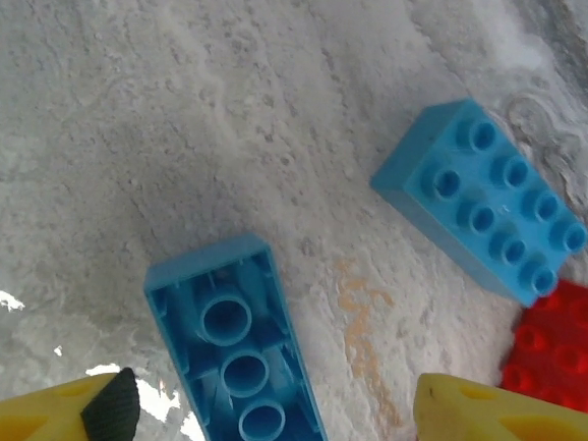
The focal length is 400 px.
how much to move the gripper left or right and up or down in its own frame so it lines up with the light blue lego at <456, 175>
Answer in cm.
You'd move 4.9 centimetres right and 4.2 centimetres up.
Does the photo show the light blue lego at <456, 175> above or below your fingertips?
The light blue lego at <456, 175> appears above the fingertips in the photo.
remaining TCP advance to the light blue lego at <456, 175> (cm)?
The light blue lego at <456, 175>: 3.7 centimetres.
